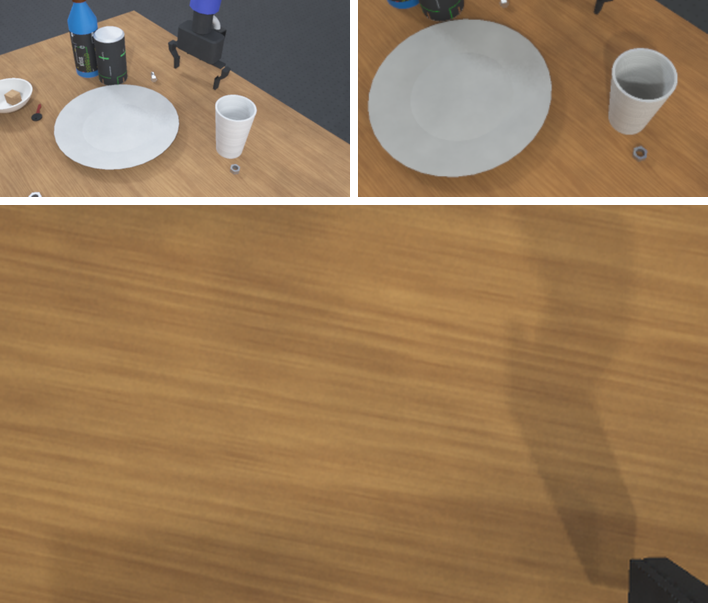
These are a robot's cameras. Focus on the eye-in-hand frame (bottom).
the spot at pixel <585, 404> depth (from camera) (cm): 10
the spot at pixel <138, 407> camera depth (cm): 10
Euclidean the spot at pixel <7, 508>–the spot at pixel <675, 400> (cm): 12
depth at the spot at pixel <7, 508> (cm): 11
